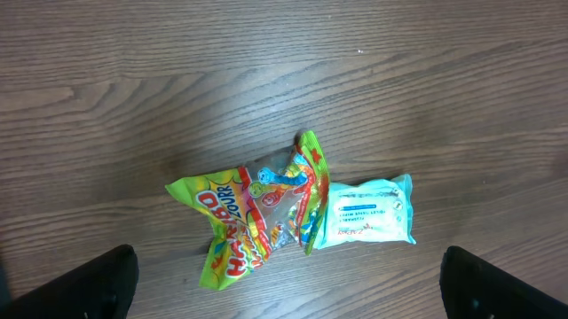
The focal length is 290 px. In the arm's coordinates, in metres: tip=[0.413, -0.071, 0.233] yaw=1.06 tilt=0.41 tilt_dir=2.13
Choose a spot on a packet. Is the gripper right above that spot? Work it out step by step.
Packet: at (369, 208)
Where the gripper would land: (244, 173)
Error right in the image ≈ 0.144 m
Error up in the image ≈ -0.046 m
Image right, in the arm's axes = (cos(yaw), sin(yaw)) = (cos(1.06), sin(1.06)) = (0.489, 0.872)
Image up, in the arm's axes = (-sin(yaw), cos(yaw)) = (-0.872, 0.489)
Move = error right × image right + error up × image up = 0.144 × (0.489, 0.872) + (-0.046) × (-0.872, 0.489) = (0.111, 0.103) m
New position = tip + move = (0.413, -0.071) + (0.111, 0.103) = (0.524, 0.032) m
Distance to move = √(0.111² + 0.103²) = 0.151 m
Lined up (within 0.02 m)? 0.151 ≥ 0.02, so no
